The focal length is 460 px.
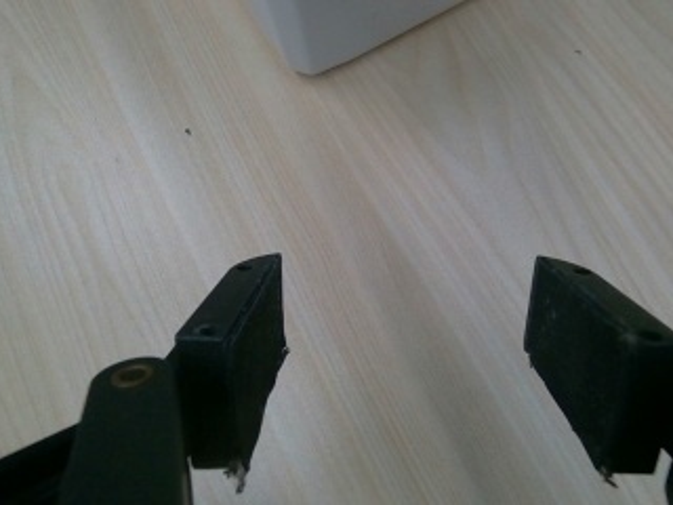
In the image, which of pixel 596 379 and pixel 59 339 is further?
pixel 59 339

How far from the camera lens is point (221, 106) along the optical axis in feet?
0.706

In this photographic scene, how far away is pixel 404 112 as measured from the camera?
0.211 meters

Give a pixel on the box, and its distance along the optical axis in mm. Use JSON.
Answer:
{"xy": [337, 32], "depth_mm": 186}

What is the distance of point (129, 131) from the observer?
21.5 centimetres

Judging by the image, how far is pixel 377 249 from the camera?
0.201 meters

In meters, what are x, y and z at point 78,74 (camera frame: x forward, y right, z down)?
(0.221, -0.121, -0.084)

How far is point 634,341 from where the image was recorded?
0.215 feet

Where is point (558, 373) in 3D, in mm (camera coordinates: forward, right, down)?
(87, 44, 24)

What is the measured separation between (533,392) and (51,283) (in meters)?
0.213

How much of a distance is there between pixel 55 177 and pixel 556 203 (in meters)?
0.227

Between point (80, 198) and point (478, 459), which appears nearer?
point (478, 459)

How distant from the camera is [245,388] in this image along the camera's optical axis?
0.076 metres

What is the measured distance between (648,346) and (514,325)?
0.133m

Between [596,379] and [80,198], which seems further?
[80,198]

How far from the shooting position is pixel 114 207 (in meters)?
0.210

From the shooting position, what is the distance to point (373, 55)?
0.216 metres

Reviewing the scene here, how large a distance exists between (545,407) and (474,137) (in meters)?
0.122
